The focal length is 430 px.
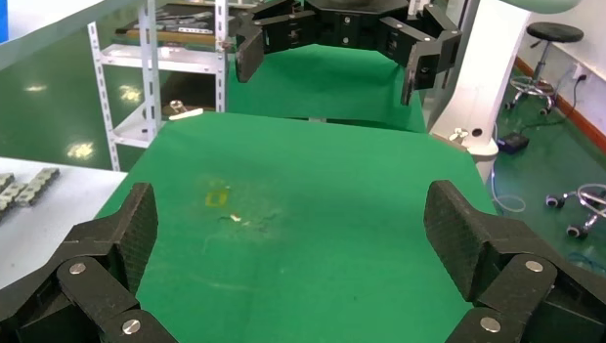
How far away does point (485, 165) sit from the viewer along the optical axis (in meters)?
2.092

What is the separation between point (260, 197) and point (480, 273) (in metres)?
0.541

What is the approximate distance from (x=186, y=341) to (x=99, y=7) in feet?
1.451

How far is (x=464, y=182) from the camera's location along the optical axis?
2.486 ft

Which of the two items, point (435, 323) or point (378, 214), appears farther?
point (378, 214)

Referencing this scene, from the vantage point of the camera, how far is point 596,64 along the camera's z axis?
3.148 metres

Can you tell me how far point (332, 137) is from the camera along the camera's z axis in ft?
2.745

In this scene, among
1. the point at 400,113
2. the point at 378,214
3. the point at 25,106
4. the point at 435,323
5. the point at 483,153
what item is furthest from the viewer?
the point at 25,106

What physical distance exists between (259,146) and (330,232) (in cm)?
24.6

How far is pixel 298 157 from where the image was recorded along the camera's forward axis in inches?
29.94

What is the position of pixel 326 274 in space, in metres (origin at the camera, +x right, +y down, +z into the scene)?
(0.028, 0.129, 0.541)

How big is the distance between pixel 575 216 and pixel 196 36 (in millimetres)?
2137

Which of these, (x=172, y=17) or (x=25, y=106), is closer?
(x=172, y=17)

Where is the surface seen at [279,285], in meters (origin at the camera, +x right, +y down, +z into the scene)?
(-0.030, 0.139, 0.517)

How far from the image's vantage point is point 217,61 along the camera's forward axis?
1.409 m

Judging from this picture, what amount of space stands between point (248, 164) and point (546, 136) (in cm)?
299.7

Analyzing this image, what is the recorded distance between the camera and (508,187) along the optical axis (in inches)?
100.18

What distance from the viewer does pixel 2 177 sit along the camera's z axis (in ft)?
2.541

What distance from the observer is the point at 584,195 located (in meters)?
2.368

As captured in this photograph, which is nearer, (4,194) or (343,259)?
(343,259)

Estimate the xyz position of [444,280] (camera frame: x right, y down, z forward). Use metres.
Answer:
(0.177, 0.139, 0.559)

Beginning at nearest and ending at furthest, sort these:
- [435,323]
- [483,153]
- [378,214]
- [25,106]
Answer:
[435,323] → [378,214] → [483,153] → [25,106]

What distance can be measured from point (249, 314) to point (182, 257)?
0.399 feet
